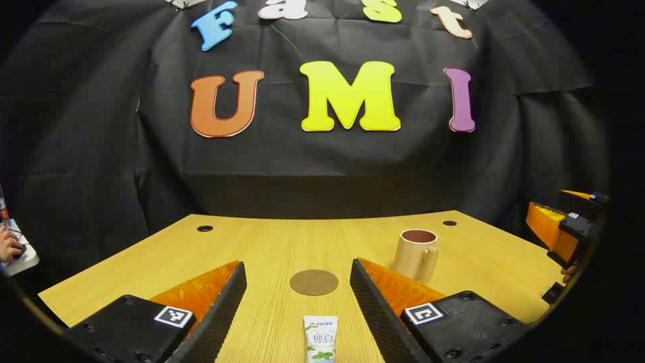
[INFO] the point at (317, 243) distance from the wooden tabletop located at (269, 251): 5 inches
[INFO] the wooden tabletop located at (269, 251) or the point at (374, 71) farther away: The point at (374, 71)
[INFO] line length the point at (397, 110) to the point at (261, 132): 21 inches
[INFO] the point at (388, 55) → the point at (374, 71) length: 5 inches
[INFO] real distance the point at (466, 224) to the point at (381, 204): 13 inches
